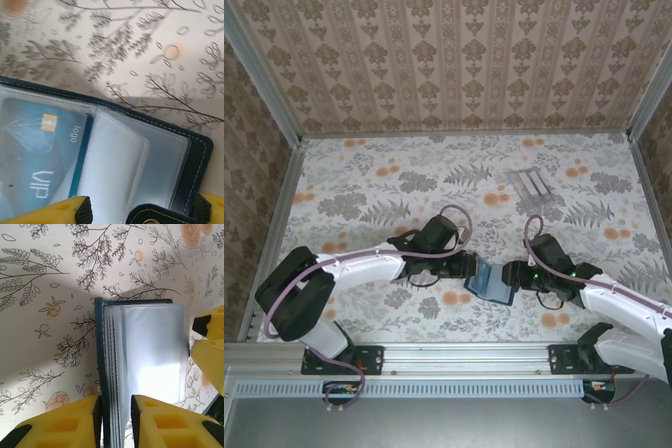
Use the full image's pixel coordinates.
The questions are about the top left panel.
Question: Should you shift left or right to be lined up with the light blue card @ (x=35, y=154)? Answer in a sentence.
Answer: The light blue card @ (x=35, y=154) is positioned to the gripper's left.

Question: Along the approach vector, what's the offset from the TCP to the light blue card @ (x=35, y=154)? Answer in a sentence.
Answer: In the pointing direction, the distance still to close between the jaws and the light blue card @ (x=35, y=154) is 4.2 centimetres.

